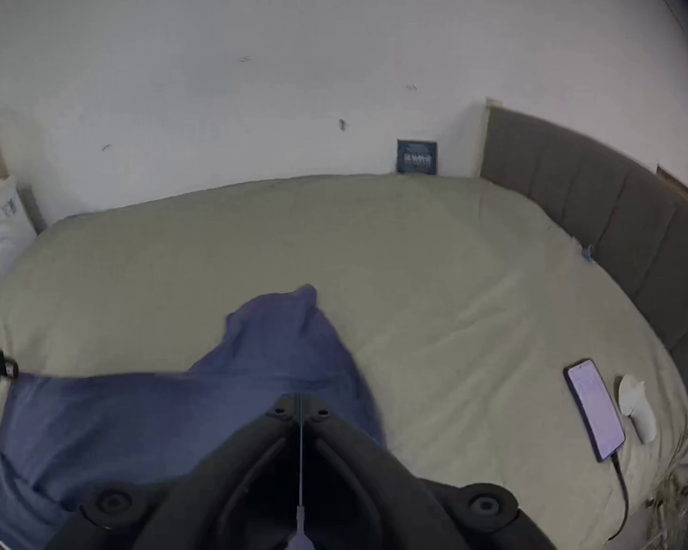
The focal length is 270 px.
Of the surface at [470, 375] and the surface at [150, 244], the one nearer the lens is the surface at [470, 375].
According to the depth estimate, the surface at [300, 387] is 292 mm from the camera.
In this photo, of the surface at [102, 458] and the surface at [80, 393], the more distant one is the surface at [80, 393].
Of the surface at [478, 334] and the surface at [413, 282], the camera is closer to the surface at [478, 334].
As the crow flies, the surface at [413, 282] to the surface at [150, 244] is 622 mm.
